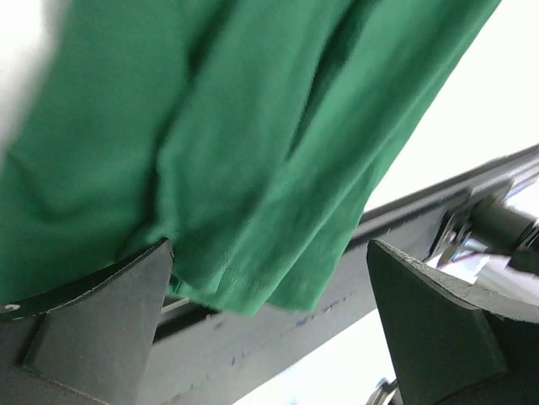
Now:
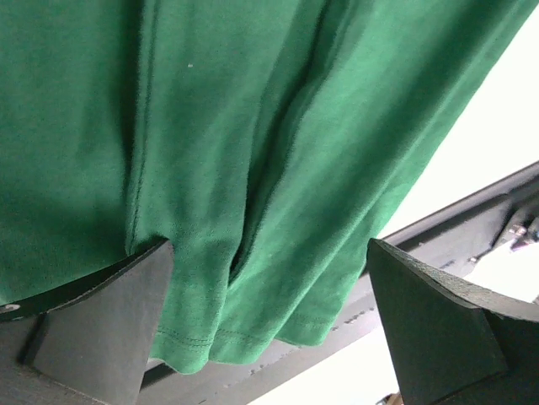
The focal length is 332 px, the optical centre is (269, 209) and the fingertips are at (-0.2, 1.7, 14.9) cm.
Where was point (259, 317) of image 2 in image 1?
[270, 254]
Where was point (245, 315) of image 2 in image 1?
[256, 251]
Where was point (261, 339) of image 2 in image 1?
[268, 281]
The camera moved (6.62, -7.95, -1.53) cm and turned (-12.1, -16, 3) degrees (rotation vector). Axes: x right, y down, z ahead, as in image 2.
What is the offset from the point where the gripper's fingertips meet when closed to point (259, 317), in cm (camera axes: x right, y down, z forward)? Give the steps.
In image 1: (270, 254)
Lens distortion: small
Corrected for the turn = (270, 254) rotated by (12.1, 16, -3) degrees = (366, 181)
Shift in y = 181 - 317 = -136 px
Pixels from centre = 181 - 209 = -28 px
Depth = (focal length * move down - pixels from centre * move ahead) / shift = (332 * (-7.95) - (-28) * (-1.53)) / (-136) = (-2639.4 - 42.84) / (-136) = -2682.24 / (-136) = 19.7 cm
Right of the camera = (x - centre x) * depth / focal length = (259 - 269) * 19.7 / 332 = -0.6 cm
Down from the camera = (y - centre y) * depth / focal length = (317 - 209) * 19.7 / 332 = 6.4 cm
From the fingertips = (right, down, depth) - fingertips = (-0.6, 6.4, 19.7) - (-0.2, 1.7, 14.9) = (-0.4, 4.7, 4.8) cm
Between the fingers? no
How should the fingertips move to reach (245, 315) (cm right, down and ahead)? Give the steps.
In image 1: (256, 251)
Lens distortion: small
Corrected for the turn = (256, 251) rotated by (12.1, 16, -3) degrees = (351, 178)
Shift in y = 178 - 315 = -137 px
Pixels from centre = 178 - 209 = -31 px
Depth = (focal length * move down - pixels from centre * move ahead) / shift = (332 * (-7.95) - (-31) * (-1.53)) / (-137) = (-2639.4 - 47.43) / (-137) = -2686.83 / (-137) = 19.6 cm
Right of the camera = (x - centre x) * depth / focal length = (245 - 269) * 19.6 / 332 = -1.4 cm
Down from the camera = (y - centre y) * depth / focal length = (315 - 209) * 19.6 / 332 = 6.3 cm
From the fingertips = (right, down, depth) - fingertips = (-1.4, 6.3, 19.6) - (-0.2, 1.7, 14.9) = (-1.2, 4.6, 4.7) cm
Between the fingers? no
